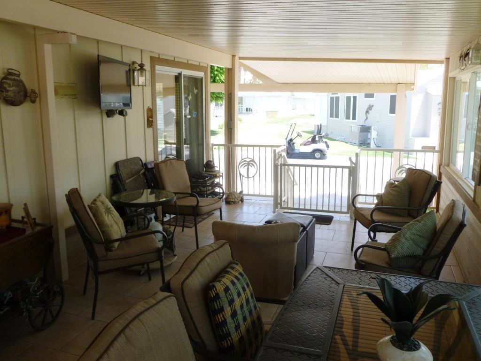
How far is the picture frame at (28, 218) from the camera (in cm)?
281.4
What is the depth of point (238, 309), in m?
1.84
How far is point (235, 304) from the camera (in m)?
1.84
